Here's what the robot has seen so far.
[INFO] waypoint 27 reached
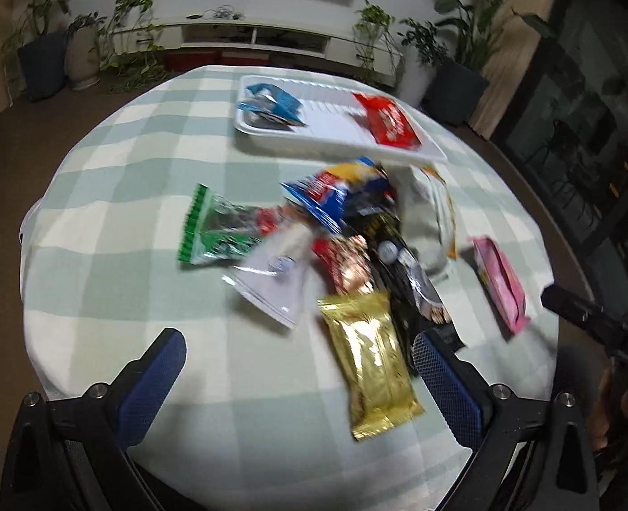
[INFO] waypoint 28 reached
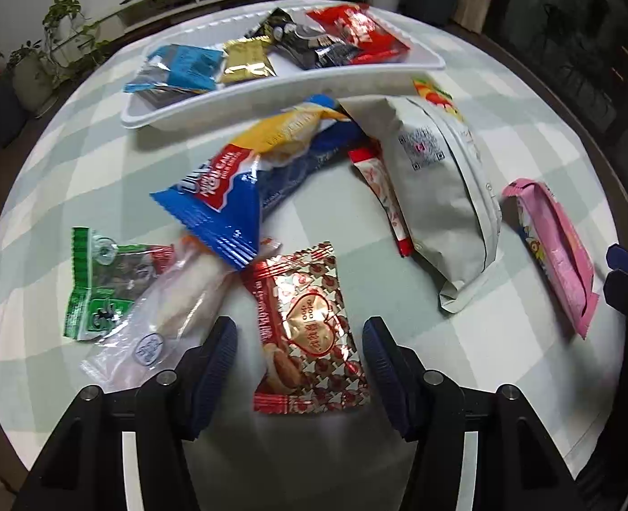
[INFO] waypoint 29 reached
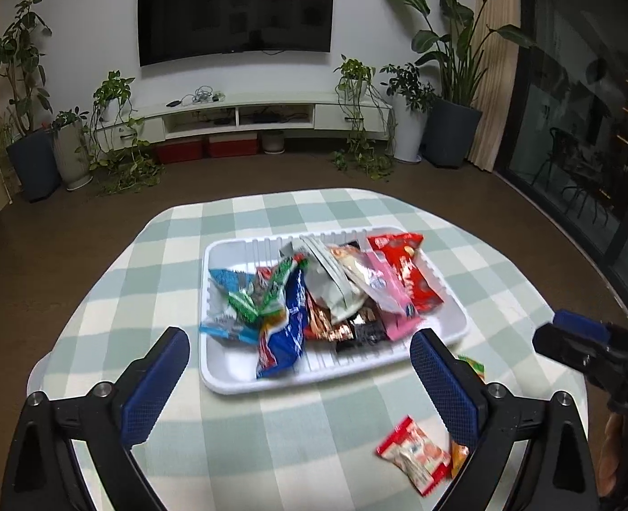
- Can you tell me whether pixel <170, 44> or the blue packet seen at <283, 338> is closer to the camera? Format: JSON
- {"estimate": "blue packet seen at <283, 338>"}
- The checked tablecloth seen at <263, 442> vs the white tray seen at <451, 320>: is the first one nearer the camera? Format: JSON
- {"estimate": true}
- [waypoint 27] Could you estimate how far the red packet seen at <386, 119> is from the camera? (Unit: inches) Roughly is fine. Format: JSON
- {"estimate_in": 14}
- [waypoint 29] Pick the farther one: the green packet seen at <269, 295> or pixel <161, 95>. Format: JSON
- {"estimate": "pixel <161, 95>"}
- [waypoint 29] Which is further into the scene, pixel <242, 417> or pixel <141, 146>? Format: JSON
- {"estimate": "pixel <141, 146>"}
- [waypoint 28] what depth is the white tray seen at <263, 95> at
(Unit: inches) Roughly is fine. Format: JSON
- {"estimate_in": 7}
